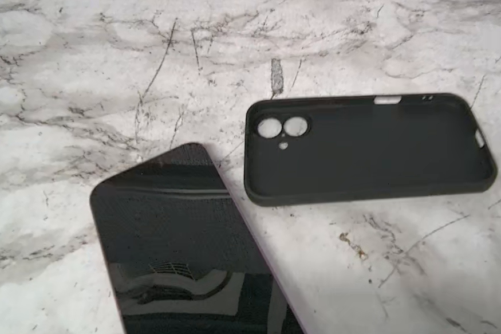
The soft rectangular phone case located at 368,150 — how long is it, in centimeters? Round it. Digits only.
15
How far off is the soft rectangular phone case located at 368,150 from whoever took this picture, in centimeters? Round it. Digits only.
24
